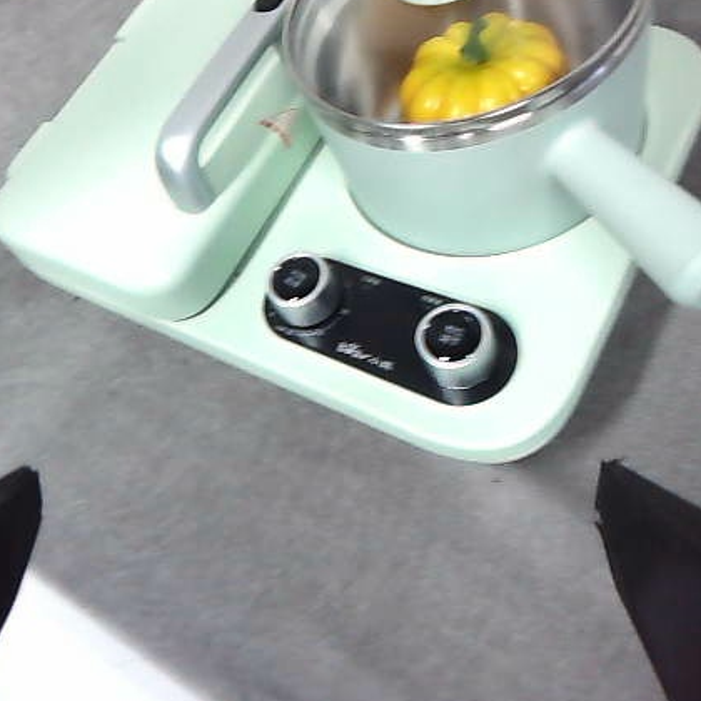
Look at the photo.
How should I move — left/right, up/down — so the gripper aims at the yellow pumpkin (m)? Right 0.077 m, then up 0.049 m.
How far ahead, along the approach direction, is the yellow pumpkin from the gripper fingers (m)? 0.266 m.
